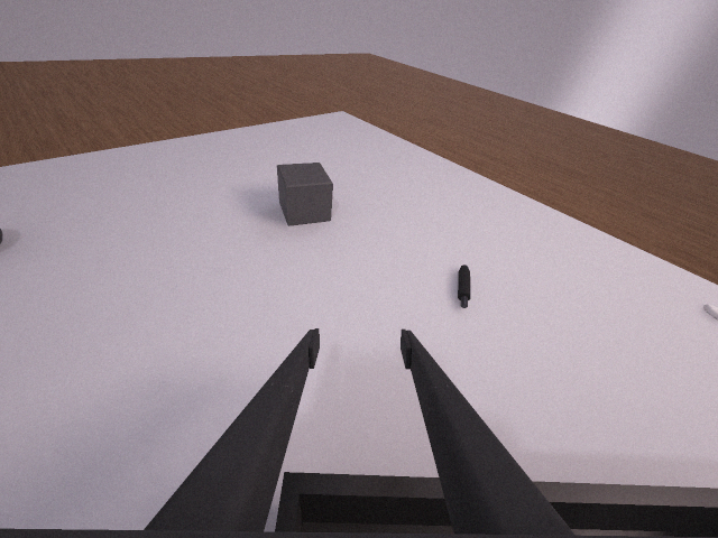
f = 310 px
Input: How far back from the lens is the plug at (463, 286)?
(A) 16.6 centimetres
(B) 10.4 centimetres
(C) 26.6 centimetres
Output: (C)
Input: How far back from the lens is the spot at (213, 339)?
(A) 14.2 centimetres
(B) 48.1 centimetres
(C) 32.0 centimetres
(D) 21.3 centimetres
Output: (D)
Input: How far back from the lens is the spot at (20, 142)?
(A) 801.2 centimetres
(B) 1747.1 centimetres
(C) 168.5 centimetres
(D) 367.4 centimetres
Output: (C)
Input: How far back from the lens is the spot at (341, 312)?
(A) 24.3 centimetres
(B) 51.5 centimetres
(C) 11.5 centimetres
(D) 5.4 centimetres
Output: (A)
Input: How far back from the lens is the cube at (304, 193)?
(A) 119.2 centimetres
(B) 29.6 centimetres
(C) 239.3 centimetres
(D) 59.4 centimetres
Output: (B)
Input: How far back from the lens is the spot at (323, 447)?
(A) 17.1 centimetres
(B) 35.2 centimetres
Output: (A)
